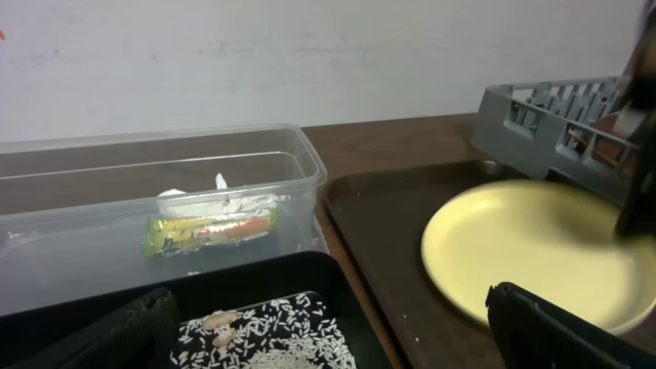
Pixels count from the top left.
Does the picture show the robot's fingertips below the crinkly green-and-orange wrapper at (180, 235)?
yep
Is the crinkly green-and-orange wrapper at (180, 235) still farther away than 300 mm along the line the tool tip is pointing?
nope
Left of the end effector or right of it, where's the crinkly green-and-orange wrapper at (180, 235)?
left
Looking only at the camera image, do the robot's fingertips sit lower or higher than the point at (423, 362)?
higher
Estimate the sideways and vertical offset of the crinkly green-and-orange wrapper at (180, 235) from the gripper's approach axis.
117 mm to the left and 77 mm down
